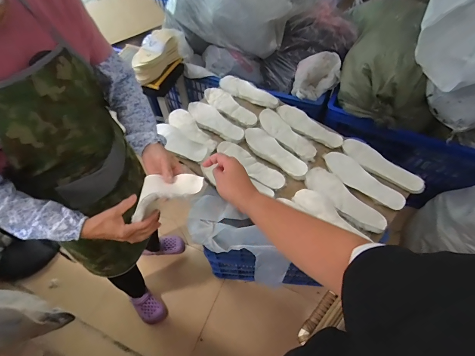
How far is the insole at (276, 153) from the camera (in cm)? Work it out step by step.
Edges: (244, 131), (304, 176)
Physical size ≈ 26.2 cm
Size in pixels = sqrt((304 - 244)^2 + (176 - 131)^2) = 75 px
Focal length ≈ 270 px
Depth = focal length * physical size / size in pixels = 270 * 26.2 / 75 = 94.3 cm
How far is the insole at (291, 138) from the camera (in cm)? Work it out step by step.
Edges: (260, 113), (314, 159)
Physical size ≈ 26.2 cm
Size in pixels = sqrt((314 - 260)^2 + (159 - 113)^2) = 71 px
Depth = focal length * physical size / size in pixels = 270 * 26.2 / 71 = 99.6 cm
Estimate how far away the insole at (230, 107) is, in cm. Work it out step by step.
Edges: (206, 89), (254, 125)
Physical size ≈ 24.4 cm
Size in pixels = sqrt((254 - 206)^2 + (125 - 89)^2) = 60 px
Depth = focal length * physical size / size in pixels = 270 * 24.4 / 60 = 109.8 cm
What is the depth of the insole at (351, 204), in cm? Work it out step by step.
Edges: (308, 171), (383, 230)
Physical size ≈ 29.8 cm
Size in pixels = sqrt((383 - 308)^2 + (230 - 171)^2) = 95 px
Depth = focal length * physical size / size in pixels = 270 * 29.8 / 95 = 84.7 cm
